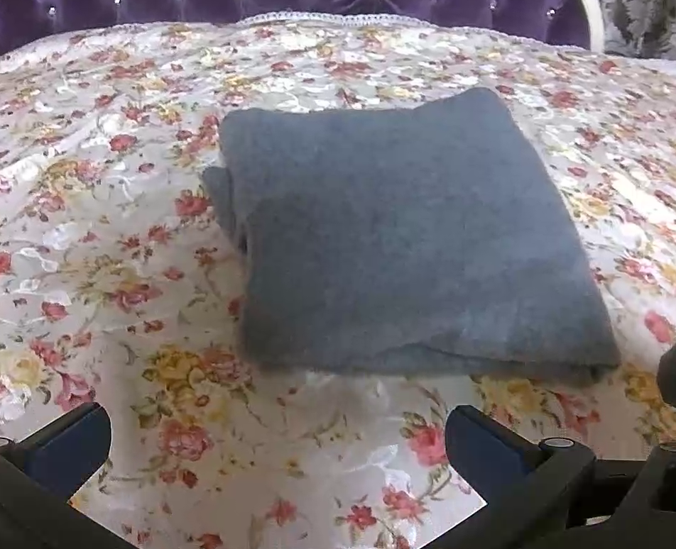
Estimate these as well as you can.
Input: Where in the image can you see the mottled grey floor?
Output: no mottled grey floor visible
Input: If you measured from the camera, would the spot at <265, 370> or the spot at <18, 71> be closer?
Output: spot at <265, 370>
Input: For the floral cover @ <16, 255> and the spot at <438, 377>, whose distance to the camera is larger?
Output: floral cover @ <16, 255>
